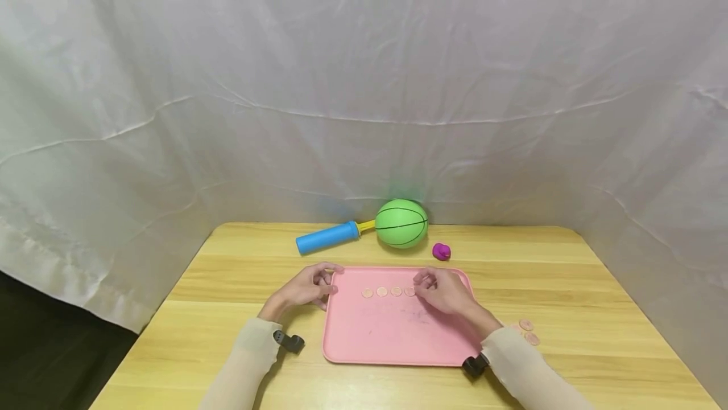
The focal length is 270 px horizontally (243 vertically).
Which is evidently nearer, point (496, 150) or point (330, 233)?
point (496, 150)

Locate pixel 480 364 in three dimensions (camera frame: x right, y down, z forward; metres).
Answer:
(0.191, 0.284, 0.439)

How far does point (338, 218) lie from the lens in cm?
77.3

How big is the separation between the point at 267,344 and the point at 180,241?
0.38m

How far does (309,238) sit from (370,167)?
25.6 centimetres

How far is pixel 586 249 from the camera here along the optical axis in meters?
0.69

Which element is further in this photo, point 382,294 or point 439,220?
point 439,220

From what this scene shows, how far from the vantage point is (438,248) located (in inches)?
26.67

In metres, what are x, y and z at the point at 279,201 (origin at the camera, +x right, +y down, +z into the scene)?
(-0.226, -0.011, 0.729)

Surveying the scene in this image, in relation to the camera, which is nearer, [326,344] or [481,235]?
[326,344]

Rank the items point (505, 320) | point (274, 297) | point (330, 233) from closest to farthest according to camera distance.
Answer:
1. point (274, 297)
2. point (505, 320)
3. point (330, 233)

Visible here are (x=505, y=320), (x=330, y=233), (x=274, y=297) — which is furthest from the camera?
(x=330, y=233)

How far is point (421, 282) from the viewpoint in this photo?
598mm

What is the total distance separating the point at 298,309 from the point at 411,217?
0.34m

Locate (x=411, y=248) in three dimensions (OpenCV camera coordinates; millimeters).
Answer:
(127, 124, 707)

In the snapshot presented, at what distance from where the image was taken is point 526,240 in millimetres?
728

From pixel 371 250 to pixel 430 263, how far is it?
154 millimetres

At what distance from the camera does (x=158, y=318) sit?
0.57 metres

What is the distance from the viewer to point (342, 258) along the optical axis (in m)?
0.69

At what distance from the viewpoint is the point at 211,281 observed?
64.5 cm

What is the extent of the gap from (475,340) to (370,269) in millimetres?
267

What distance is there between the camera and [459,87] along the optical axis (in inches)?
18.07

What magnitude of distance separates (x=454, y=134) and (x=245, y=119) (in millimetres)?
418
